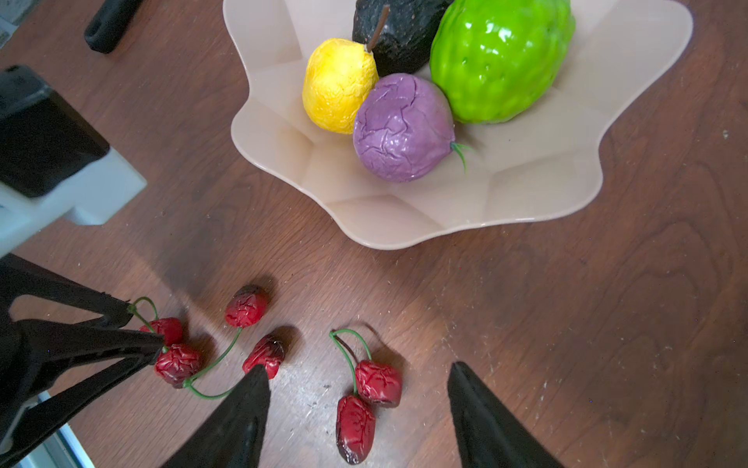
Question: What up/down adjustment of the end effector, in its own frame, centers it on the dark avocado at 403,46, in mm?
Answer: 110 mm up

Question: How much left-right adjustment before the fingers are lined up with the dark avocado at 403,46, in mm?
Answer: 31 mm right

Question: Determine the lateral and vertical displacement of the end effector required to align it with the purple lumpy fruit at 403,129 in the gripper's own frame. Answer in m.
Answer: 0.025 m right, 0.069 m up

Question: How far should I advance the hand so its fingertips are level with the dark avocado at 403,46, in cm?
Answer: 13.9 cm

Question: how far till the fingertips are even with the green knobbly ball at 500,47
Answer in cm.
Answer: 9.3 cm

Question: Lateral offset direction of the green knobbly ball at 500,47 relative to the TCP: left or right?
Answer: right

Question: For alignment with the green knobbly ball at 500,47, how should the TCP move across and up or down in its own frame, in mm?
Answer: 72 mm right, 104 mm up

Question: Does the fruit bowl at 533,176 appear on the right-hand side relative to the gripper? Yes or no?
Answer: yes

